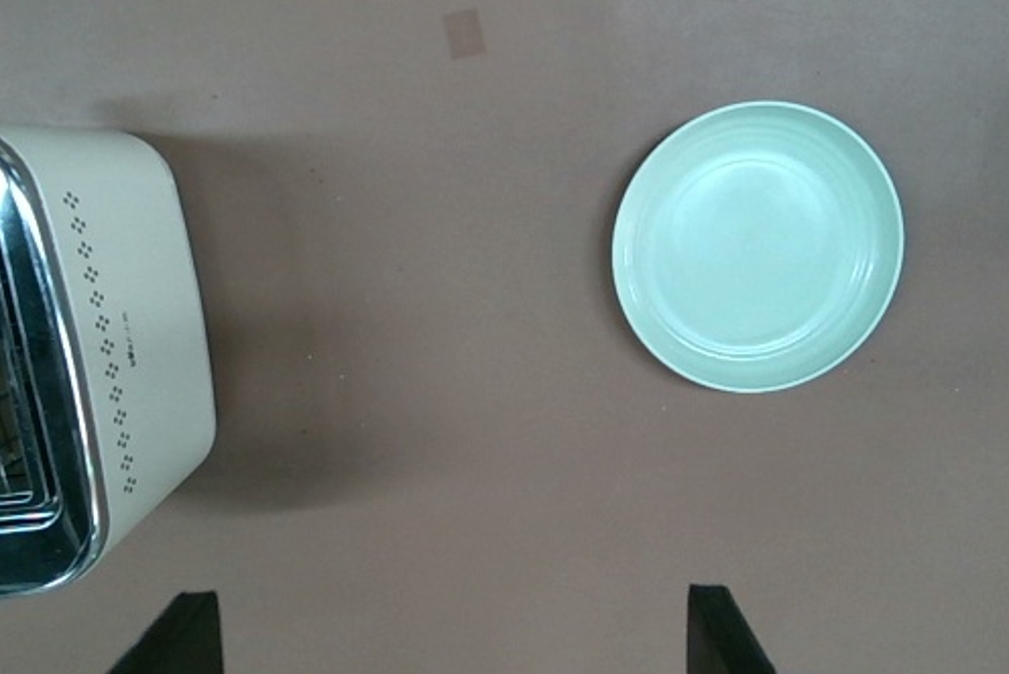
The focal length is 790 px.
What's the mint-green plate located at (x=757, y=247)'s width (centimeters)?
20.0 centimeters.
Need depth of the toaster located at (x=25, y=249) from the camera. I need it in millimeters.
378 millimeters.
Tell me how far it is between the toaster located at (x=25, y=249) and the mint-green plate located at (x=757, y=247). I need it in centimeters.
44.4 centimeters.
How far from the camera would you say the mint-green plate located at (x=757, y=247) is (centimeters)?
55.2 centimeters.
